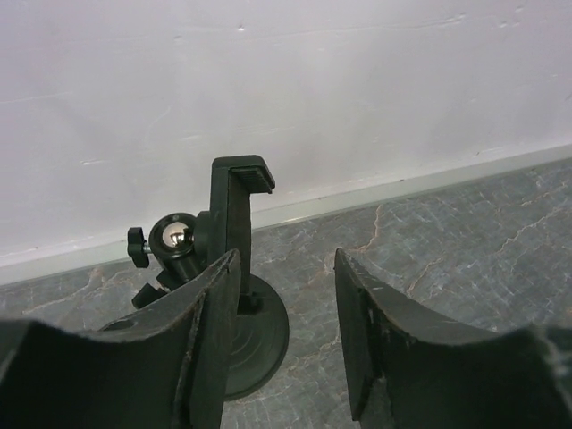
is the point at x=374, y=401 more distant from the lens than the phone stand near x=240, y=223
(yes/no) No
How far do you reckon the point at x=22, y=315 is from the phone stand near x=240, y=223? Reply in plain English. The vector from the point at x=22, y=315 to the phone stand near x=240, y=223 has a length of 28.5 centimeters.
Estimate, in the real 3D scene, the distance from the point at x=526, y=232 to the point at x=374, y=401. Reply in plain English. Going straight from the point at x=526, y=232 to the point at x=374, y=401 covers 38.8 centimeters.
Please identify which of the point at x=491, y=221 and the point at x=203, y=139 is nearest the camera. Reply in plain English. The point at x=491, y=221 and the point at x=203, y=139 differ in depth, and the closer of them is the point at x=203, y=139.
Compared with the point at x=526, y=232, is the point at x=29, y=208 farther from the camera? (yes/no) No
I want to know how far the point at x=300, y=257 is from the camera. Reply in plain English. Relative to the camera, the point at x=300, y=257 sits at a depth of 36.0 centimeters.
